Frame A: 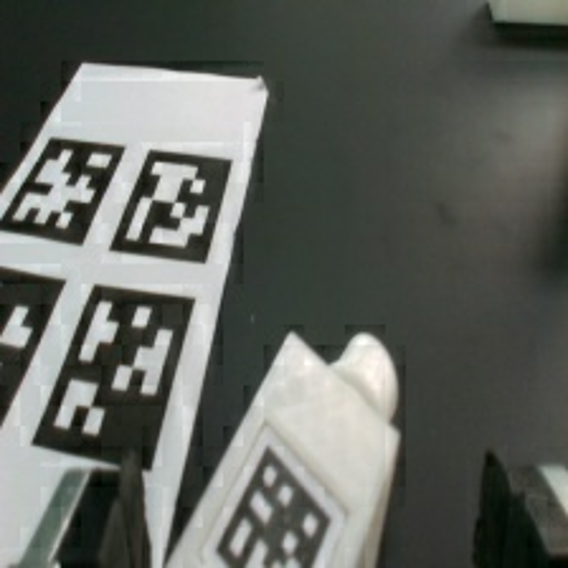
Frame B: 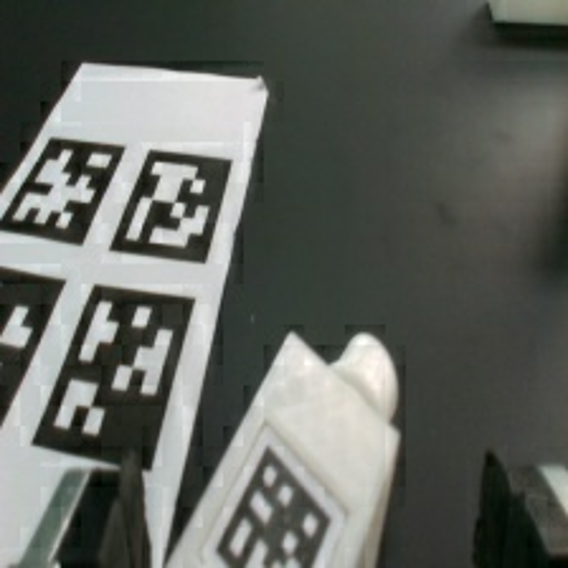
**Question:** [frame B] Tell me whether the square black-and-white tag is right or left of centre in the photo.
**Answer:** left

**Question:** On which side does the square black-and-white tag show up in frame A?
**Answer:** left

